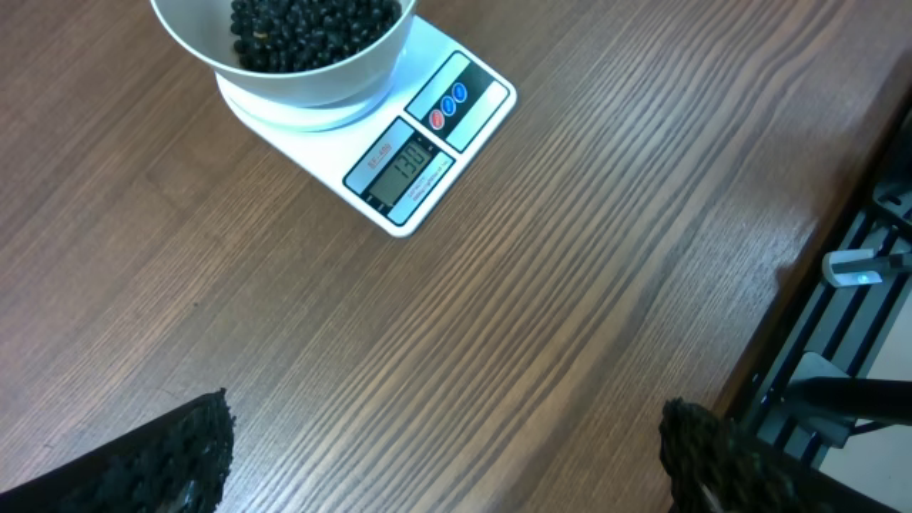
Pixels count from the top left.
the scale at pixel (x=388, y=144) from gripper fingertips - 274 millimetres
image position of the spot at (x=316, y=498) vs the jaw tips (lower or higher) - lower
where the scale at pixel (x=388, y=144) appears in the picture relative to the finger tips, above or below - above
